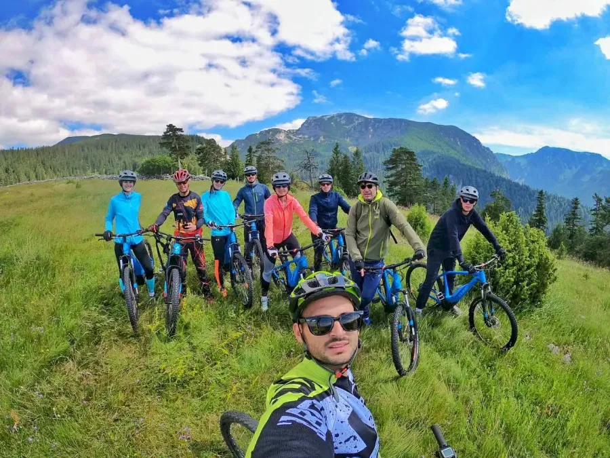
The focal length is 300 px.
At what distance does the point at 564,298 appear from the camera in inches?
310

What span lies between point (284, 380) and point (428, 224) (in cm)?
1762

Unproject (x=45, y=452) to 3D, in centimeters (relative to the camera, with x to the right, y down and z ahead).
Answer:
(-290, 249, 340)

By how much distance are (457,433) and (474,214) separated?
11.9ft

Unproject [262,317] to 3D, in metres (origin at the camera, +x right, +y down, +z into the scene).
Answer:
(-0.83, 1.73, 5.95)

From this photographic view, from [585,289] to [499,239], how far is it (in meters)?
6.25

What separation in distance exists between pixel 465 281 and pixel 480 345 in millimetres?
2320

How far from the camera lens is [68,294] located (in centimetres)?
610

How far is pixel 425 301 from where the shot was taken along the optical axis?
19.1ft

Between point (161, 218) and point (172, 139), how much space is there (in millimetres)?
64429

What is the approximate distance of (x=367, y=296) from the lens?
533 cm

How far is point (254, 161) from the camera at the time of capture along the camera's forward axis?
6881 cm

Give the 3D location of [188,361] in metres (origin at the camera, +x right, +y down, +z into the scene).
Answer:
(-1.80, 2.06, 4.73)

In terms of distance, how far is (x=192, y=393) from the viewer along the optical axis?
424cm

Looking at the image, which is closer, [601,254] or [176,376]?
[176,376]

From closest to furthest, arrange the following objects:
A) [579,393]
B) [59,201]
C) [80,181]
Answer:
[579,393] → [59,201] → [80,181]

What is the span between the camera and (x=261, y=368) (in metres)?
4.58

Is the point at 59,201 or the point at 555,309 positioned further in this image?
the point at 59,201

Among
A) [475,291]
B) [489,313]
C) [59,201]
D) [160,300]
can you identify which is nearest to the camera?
[489,313]

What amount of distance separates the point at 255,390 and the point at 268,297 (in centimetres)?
256

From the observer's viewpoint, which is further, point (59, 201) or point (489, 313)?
point (59, 201)

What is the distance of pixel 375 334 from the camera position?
5426 millimetres

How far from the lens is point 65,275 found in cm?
703
